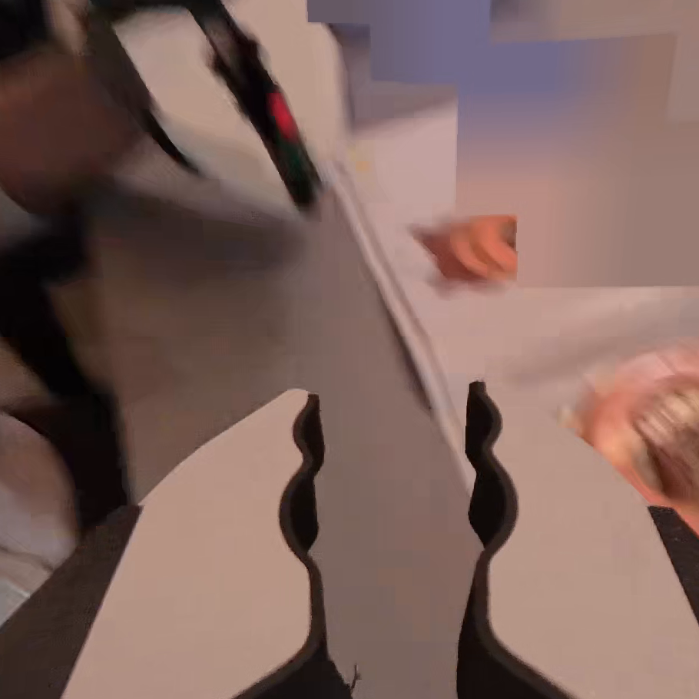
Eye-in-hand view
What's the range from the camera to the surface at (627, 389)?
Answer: Roughly 202 mm.
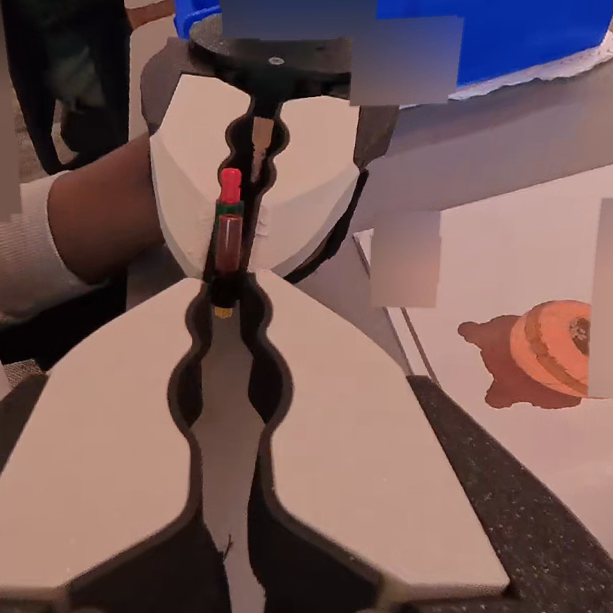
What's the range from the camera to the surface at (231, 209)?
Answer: Roughly 136 mm.
